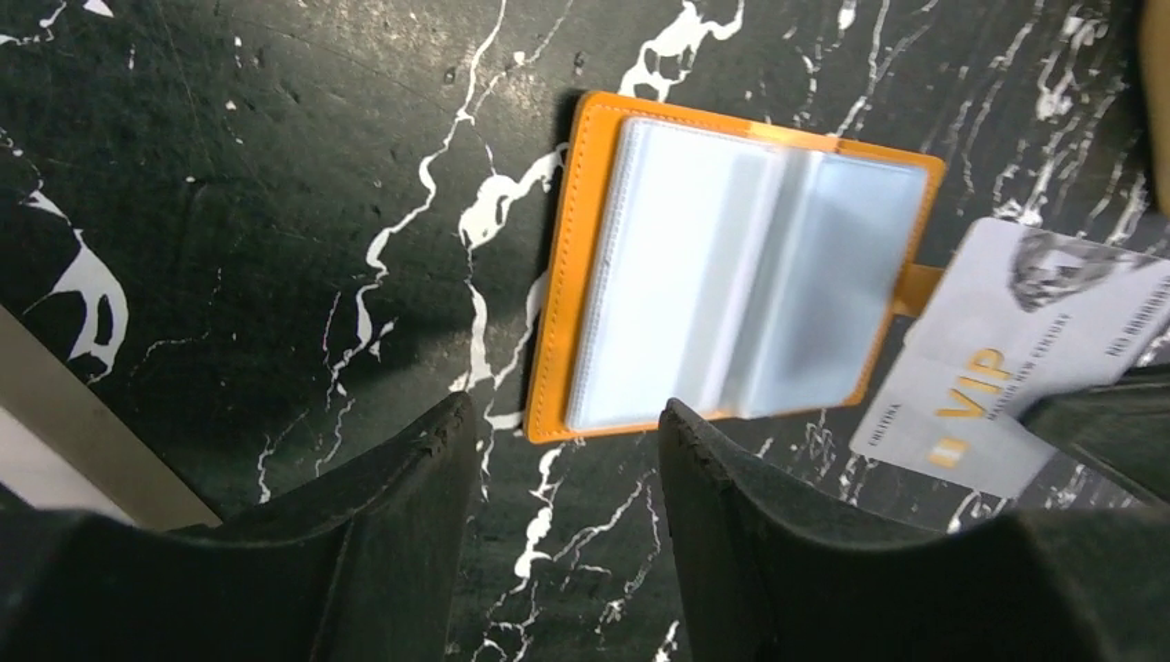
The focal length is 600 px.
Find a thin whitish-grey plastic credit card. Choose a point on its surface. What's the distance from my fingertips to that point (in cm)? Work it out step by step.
Where the fingertips would meet: at (564, 408), depth ≈ 14.9 cm
Thin whitish-grey plastic credit card: at (1013, 346), depth ≈ 16.6 cm
Ahead = object depth - fingertip depth = 16.6 - 14.9 = 1.7 cm
Right of the fingertips ≈ 12.6 cm
Down from the fingertips ≈ -1.5 cm
Straight-line distance = √(ahead² + right² + down²) = √(1.7² + 12.6² + (-1.5)²) = 12.8 cm
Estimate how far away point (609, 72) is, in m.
0.16
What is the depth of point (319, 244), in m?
0.14
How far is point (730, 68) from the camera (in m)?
0.17
